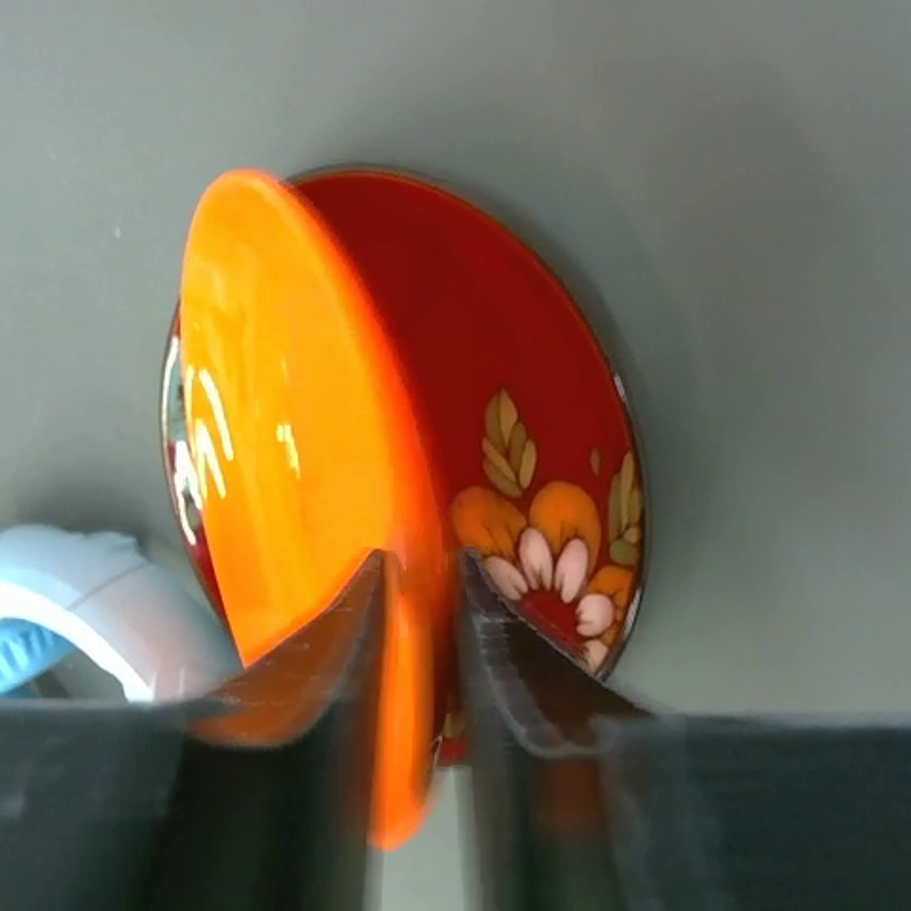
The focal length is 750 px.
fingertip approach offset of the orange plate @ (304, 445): 1.6 inches
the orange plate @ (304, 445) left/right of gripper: left
